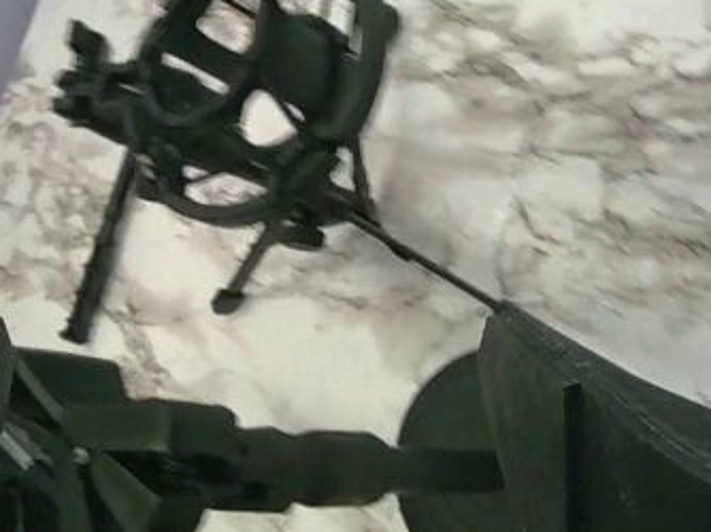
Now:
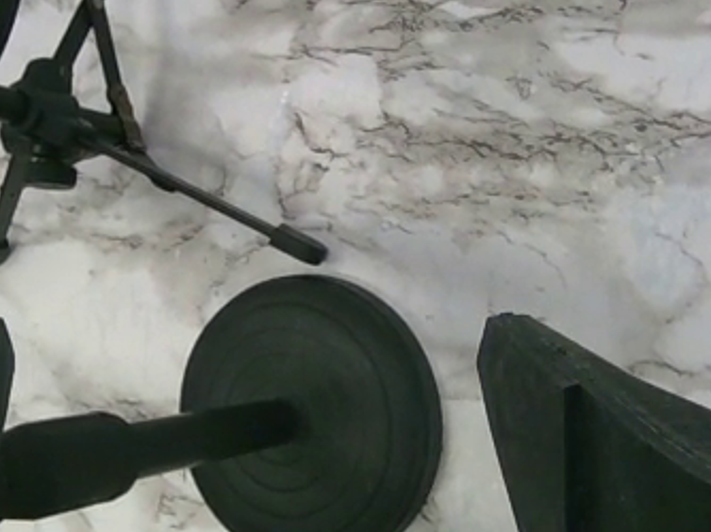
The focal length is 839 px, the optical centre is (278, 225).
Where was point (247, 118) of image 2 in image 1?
[475, 203]
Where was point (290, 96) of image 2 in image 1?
[516, 188]
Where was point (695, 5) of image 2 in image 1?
out of view
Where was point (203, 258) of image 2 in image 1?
[424, 323]
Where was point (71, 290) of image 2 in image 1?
[296, 340]
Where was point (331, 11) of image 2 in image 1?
[559, 118]
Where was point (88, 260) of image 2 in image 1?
[314, 316]
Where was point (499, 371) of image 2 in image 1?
on the gripper
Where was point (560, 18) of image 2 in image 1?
out of view
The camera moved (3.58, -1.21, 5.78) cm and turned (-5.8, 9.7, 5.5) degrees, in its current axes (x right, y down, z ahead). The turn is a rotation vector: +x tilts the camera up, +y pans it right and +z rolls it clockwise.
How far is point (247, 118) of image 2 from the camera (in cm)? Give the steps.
Match in image 1: (475, 203)
Lens distortion: small
Corrected for the turn = (475, 203) rotated by (5.8, -9.7, -5.5) degrees = (324, 107)
Parallax in x = 324 - 247 = 77 px
Pixels from centre = 324 - 278 = 46 px
Depth = (focal length * move right - pixels from centre * move ahead) / parallax = (839 * 3.58 - 46 * 5.78) / 77 = (3003.62 - 265.88) / 77 = 2737.74 / 77 = 35.6 cm
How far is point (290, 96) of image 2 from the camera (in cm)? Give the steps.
Match in image 1: (516, 188)
Lens distortion: small
Corrected for the turn = (516, 188) rotated by (5.8, -9.7, -5.5) degrees = (361, 89)
Parallax in x = 361 - 290 = 71 px
Pixels from centre = 361 - 278 = 83 px
Depth = (focal length * move right - pixels from centre * move ahead) / parallax = (839 * 3.58 - 83 * 5.78) / 71 = (3003.62 - 479.74) / 71 = 2523.88 / 71 = 35.5 cm
